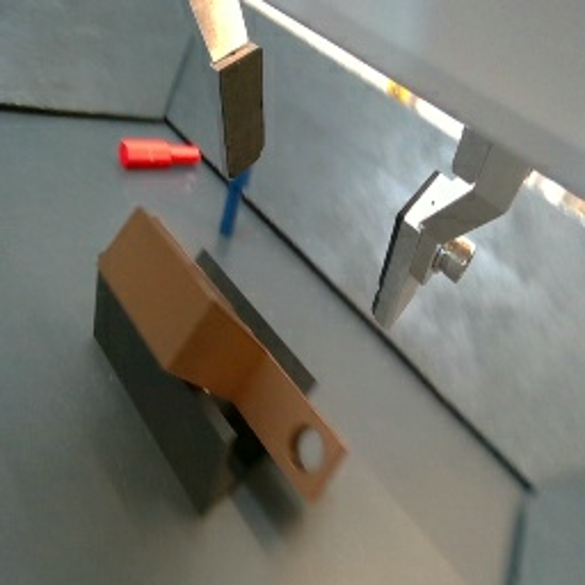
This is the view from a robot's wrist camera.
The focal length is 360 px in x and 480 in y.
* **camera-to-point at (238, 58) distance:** 5 inches
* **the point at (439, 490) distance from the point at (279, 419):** 6 inches
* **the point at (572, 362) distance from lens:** 13 inches
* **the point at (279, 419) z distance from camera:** 8 inches
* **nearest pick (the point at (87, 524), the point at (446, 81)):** The point at (446, 81)
